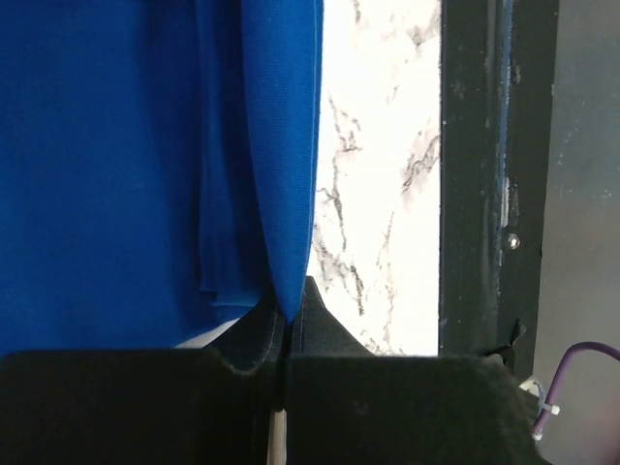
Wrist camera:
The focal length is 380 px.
- the depth at the surface at (413,308), in inches?
- ~9.4 in
- Depth check: is the surface at (384,218) in front of the surface at (471,316) from the camera's point of view? True or false?
- true
- Quick one: the surface at (525,383) nearer the lens than the surface at (407,332)? True or false?
- false
- camera to the surface at (212,189) distance pls
I need it in inches.
- ~5.7 in
- What distance is the surface at (232,15) from the camera at, in inches?
- ~5.3 in
- What is the distance between the surface at (212,189) and the surface at (471,316), measured point to point, in inches?
- ~8.5 in
